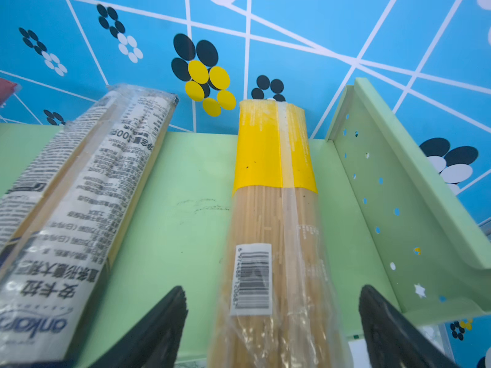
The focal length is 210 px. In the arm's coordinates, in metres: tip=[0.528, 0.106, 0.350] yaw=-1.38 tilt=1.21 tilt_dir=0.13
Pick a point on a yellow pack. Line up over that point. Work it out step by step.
Yellow pack: at (275, 223)
Going straight down, the gripper lands at: (260, 309)
Error right in the image ≈ 0.009 m
Error up in the image ≈ 0.049 m
Image right, in the arm's axes = (cos(yaw), sin(yaw)) = (cos(-1.38), sin(-1.38)) = (0.190, -0.982)
Image up, in the arm's axes = (-sin(yaw), cos(yaw)) = (0.982, 0.190)
Move = error right × image right + error up × image up = 0.009 × (0.190, -0.982) + 0.049 × (0.982, 0.190) = (0.050, 0.000) m
Target = tip + move = (0.528, 0.106) + (0.050, 0.000) = (0.578, 0.106) m
Length of the move = √(0.050² + 0.000²) = 0.050 m
Lined up already (within 0.02 m)? 0.050 ≥ 0.02, so no
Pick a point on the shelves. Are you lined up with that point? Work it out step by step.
Shelves: at (183, 178)
Going straight down, the gripper lands at: (260, 309)
Error right in the image ≈ -0.073 m
Error up in the image ≈ 0.108 m
Image right, in the arm's axes = (cos(yaw), sin(yaw)) = (cos(-1.38), sin(-1.38)) = (0.190, -0.982)
Image up, in the arm's axes = (-sin(yaw), cos(yaw)) = (0.982, 0.190)
Move = error right × image right + error up × image up = -0.073 × (0.190, -0.982) + 0.108 × (0.982, 0.190) = (0.092, 0.092) m
Target = tip + move = (0.528, 0.106) + (0.092, 0.092) = (0.620, 0.198) m
Length of the move = √(0.092² + 0.092²) = 0.130 m
Lined up (within 0.02 m)? 0.130 ≥ 0.02, so no
